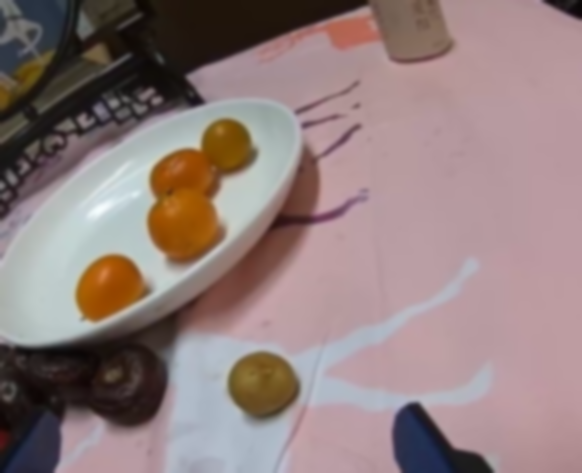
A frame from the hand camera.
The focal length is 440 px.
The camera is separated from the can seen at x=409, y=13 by 337 millimeters.
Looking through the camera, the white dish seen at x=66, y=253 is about 325 millimeters away.
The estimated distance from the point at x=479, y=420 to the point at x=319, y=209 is 153 millimeters.
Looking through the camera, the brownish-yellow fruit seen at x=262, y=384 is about 154 millimeters away.
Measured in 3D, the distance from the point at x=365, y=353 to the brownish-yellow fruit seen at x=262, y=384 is 43 millimeters.
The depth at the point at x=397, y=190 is 236 millimeters.
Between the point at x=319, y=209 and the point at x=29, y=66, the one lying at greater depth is the point at x=29, y=66.
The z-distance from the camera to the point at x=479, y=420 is 128 millimeters.
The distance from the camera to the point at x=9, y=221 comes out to 489 millimeters.
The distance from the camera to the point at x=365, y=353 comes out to 167 millimeters.
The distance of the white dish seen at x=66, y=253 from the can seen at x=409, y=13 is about 358 millimeters.
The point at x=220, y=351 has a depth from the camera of 197 millimeters.
